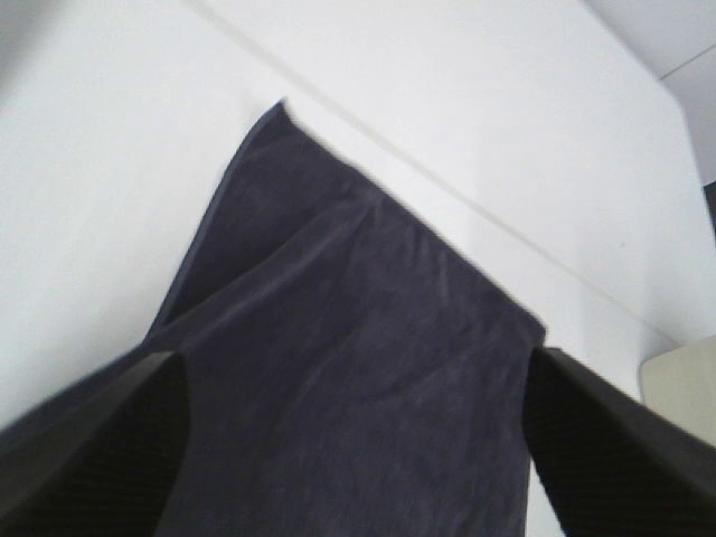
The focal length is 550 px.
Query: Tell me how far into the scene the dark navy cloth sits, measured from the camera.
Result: 14.5 in.
